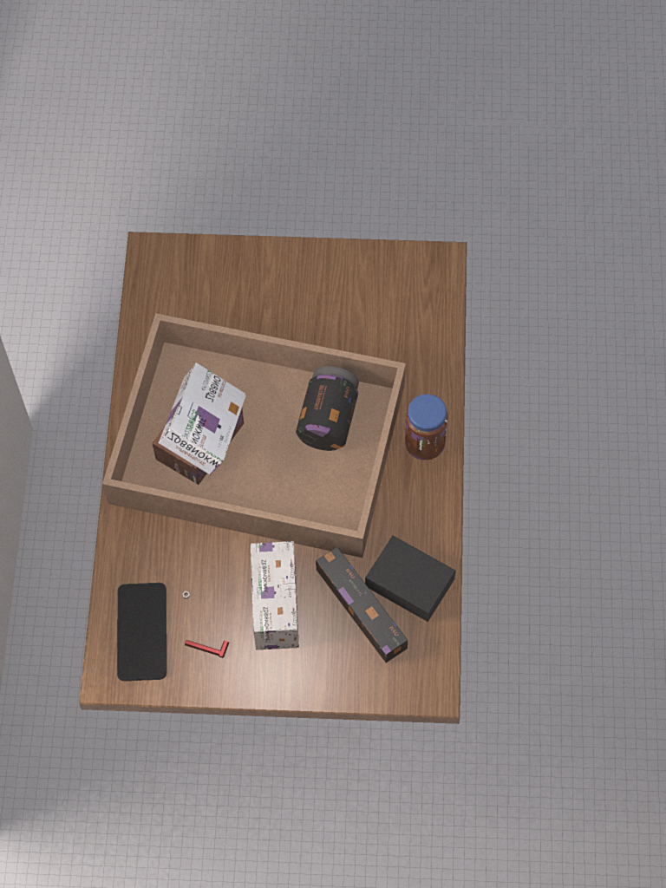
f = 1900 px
(1) How much distance separates the camera from the box located at <410, 578> in m?
Solution: Roughly 2.82 meters.
(2) How far is the jar located at <328, 408> from where the picture was taken in m?
Solution: Estimated at 2.89 meters.
(3) Relative to the camera, is the spot at <431, 812> nearer than the spot at <28, 34>?
Solution: yes
(4) how far apart the jar located at <328, 408> and the box located at <410, 578>
[m]
Solution: Estimated: 0.29 meters.
(5) is the spot at <232, 486> closer than 1 meter to the camera
Solution: no
(6) Where along the depth axis is the spot at <297, 569>, counting from the camera in m?
Solution: Its depth is about 2.87 meters.
(7) Of the two, the spot at <124, 538> and the spot at <31, 663>, which is closest to the camera?
Solution: The spot at <124, 538> is nearer.
(8) Camera distance of the spot at <79, 225> in m?
Solution: Around 4.05 meters.
